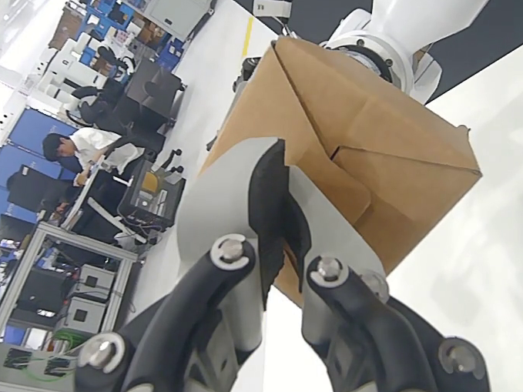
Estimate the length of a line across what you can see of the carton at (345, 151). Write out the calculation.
Real size ≈ 8.5 cm
Opposite edges: (244, 90), (447, 212)
Size in the image = √((447 − 244)² + (212 − 90)²) = 237 px
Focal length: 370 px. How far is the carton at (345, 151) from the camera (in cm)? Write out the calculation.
Depth = focal length × real size / size in the image = 370 × 8.5 / 237 = 13.3 cm
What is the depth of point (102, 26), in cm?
580.9
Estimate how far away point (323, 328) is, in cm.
8.6
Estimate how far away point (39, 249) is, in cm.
283.1
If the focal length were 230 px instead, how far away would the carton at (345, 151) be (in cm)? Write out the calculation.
Depth = focal length × real size / size in the image = 230 × 8.5 / 237 = 8.2 cm
